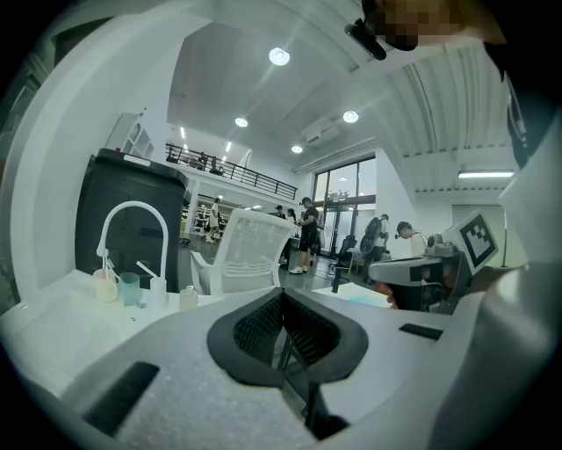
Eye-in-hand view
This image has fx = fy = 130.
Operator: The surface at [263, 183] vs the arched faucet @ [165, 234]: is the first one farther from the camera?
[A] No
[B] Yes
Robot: B
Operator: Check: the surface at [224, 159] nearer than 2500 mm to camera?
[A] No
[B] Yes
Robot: A
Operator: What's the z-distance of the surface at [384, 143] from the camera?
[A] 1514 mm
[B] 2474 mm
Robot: A
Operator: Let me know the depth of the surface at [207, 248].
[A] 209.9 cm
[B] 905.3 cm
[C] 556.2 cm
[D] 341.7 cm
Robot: D
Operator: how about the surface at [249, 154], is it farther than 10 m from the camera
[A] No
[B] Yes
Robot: A
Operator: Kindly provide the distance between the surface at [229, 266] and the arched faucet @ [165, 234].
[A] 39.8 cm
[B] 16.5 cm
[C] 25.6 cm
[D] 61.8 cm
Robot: A
